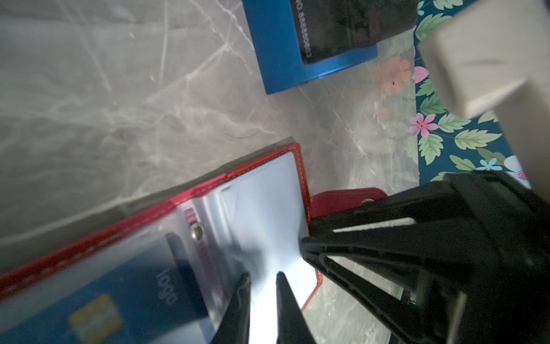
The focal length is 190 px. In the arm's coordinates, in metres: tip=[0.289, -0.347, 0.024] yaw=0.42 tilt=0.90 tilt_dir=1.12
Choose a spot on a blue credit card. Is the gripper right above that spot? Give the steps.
Blue credit card: pixel (142, 300)
Going straight down, the gripper lands at: (258, 276)
Gap right in the picture ≈ -0.053 m
Gap up in the picture ≈ 0.009 m, after correcting for the viewing angle (in raw pixels, the point is below the landing spot)
Picture right, in the arm's axes = (cos(yaw), sin(yaw)) = (cos(0.42), sin(0.42)) = (0.913, 0.408)
Picture up, in the arm's axes = (-sin(yaw), cos(yaw)) = (-0.408, 0.913)
Move = gap right * picture right + gap up * picture up = -0.053 * (0.913, 0.408) + 0.009 * (-0.408, 0.913) = (-0.052, -0.013) m
New position = tip + move = (0.289, -0.347) + (-0.052, -0.013) = (0.237, -0.360) m
Distance to move = sqrt((-0.052)^2 + (-0.013)^2) = 0.054 m
Lined up (within 0.02 m)? 0.054 >= 0.02, so no
